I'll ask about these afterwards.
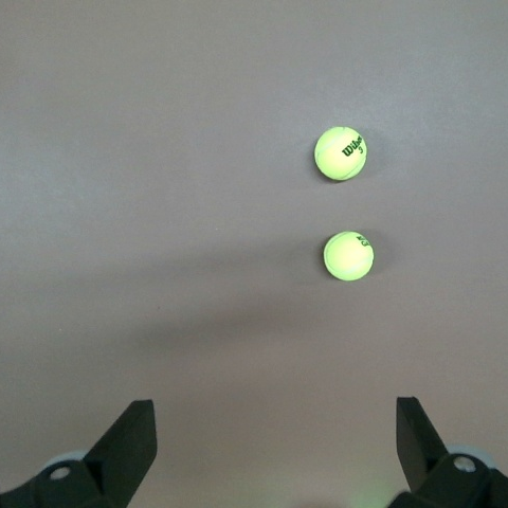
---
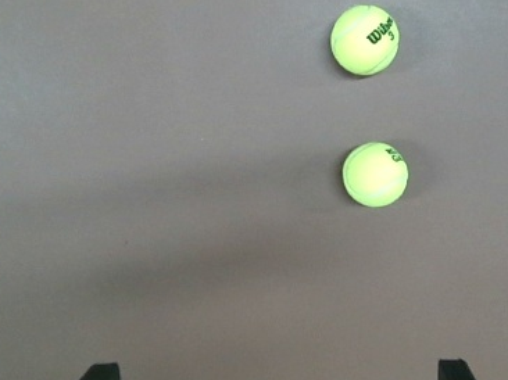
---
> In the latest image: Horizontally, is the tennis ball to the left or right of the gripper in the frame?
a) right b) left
a)
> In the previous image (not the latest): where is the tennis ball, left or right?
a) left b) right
b)
